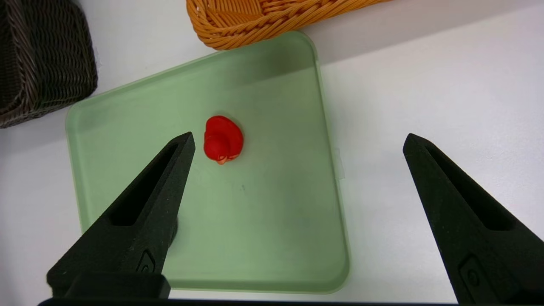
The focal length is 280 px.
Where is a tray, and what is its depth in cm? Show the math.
Pixel: (255, 238)
Edge pixels: (188, 62), (223, 289)
Span in the image = √((223 - 188)² + (289 - 62)²) = 230 px
Real span ≈ 27.8 cm
Depth = focal length × real span / span in the image = 280 × 27.8 / 230 = 33.8 cm
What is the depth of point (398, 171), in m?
0.259
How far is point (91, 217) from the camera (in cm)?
41.6
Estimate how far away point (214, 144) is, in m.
0.284
